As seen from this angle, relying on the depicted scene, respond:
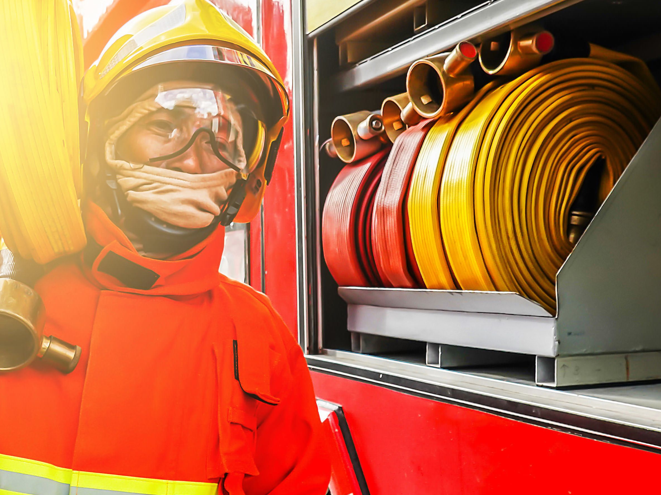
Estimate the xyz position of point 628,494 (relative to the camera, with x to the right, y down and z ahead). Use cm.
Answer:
(43, 36, 128)

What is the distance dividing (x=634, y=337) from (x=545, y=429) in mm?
286

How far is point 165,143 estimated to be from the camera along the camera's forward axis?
1.34m

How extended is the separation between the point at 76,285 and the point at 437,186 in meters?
0.83

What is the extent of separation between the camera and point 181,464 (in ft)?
4.13

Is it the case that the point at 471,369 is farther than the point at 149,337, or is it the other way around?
the point at 471,369

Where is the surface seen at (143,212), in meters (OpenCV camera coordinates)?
(-0.30, -0.06, 1.31)

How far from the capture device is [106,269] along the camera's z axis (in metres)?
1.30

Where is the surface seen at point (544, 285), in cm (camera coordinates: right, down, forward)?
(41, 8, 173)

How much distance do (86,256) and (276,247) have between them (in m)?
1.05

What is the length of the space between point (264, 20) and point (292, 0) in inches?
6.3

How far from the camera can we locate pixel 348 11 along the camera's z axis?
6.50 ft

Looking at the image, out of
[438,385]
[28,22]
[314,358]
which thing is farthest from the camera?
[314,358]

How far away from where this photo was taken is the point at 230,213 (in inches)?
57.3

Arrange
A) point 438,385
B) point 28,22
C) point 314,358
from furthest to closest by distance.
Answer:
point 314,358 > point 438,385 > point 28,22

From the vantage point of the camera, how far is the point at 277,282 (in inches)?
91.9

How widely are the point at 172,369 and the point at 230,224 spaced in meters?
0.30

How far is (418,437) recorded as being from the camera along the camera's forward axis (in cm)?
175

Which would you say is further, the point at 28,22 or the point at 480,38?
the point at 480,38

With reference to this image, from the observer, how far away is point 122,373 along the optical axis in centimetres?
125

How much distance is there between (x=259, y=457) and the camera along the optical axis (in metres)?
1.44

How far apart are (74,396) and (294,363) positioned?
425mm

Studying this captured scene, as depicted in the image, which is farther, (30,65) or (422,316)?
(422,316)
